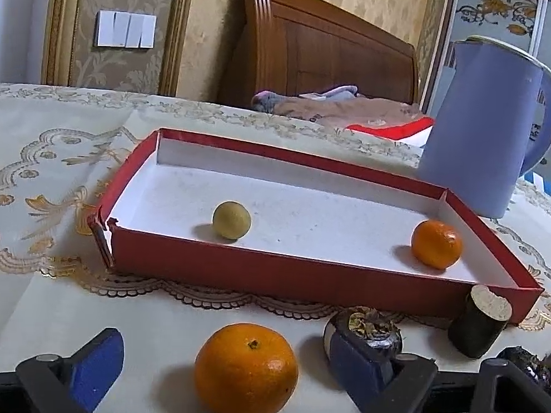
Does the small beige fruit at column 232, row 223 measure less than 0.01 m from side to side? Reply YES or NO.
NO.
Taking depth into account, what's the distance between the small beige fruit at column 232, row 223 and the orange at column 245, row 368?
Estimated: 14.2 cm.
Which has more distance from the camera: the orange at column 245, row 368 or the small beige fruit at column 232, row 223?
The small beige fruit is further away.
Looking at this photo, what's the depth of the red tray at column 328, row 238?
About 32.5 cm.
